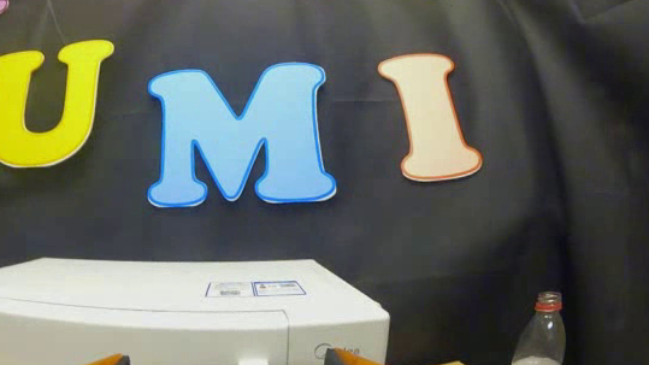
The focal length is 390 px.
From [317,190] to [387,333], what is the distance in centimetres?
45.7

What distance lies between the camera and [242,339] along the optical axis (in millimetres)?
228

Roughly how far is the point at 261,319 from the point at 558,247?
26.15 inches

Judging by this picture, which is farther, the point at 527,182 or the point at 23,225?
the point at 527,182

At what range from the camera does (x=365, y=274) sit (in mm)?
655

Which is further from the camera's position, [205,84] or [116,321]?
[205,84]

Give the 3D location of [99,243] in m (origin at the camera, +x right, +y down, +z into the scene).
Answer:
(-0.391, 0.123, 0.604)

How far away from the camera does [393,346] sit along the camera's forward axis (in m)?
0.62

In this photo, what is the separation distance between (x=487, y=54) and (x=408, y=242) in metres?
0.51

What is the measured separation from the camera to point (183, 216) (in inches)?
25.56

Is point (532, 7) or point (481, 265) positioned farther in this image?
point (532, 7)

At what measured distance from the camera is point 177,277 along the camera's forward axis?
38.1 centimetres

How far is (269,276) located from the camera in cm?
40.2

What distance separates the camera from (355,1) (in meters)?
0.83

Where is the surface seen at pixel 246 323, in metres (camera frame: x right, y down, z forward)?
(-0.047, 0.103, 0.233)

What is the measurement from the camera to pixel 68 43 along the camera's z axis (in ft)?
2.20

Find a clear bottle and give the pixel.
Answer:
(538, 352)

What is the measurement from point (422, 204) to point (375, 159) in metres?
0.12
